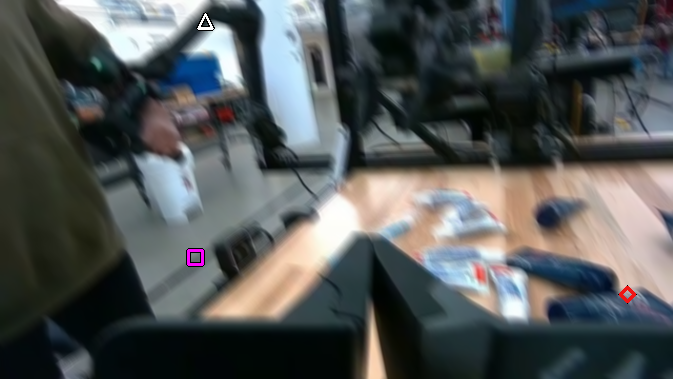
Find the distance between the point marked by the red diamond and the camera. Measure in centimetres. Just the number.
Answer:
31
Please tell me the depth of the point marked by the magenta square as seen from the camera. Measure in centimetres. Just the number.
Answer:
237
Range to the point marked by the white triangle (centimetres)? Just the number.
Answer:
70
